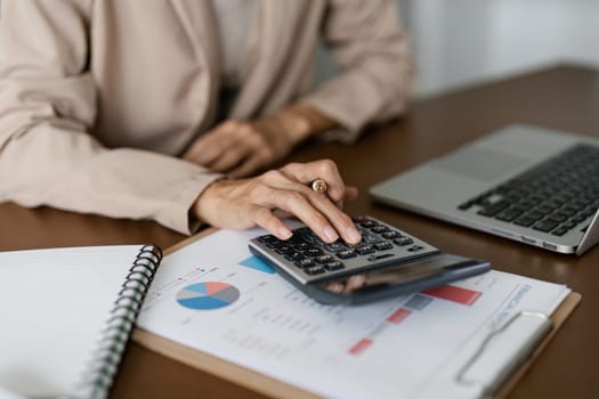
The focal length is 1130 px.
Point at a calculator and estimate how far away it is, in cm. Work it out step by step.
Pixel: (361, 262)
Opposite edges: (251, 251), (488, 267)
Size in pixels = √((488 − 251)² + (267 − 251)²) = 238 px
Actual size ≈ 19.0 cm
Distance = focal length × actual size / size in pixels = 1130 × 19.0 / 238 = 90.2 cm
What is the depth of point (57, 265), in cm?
95.8
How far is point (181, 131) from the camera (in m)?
1.328
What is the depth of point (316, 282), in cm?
87.0
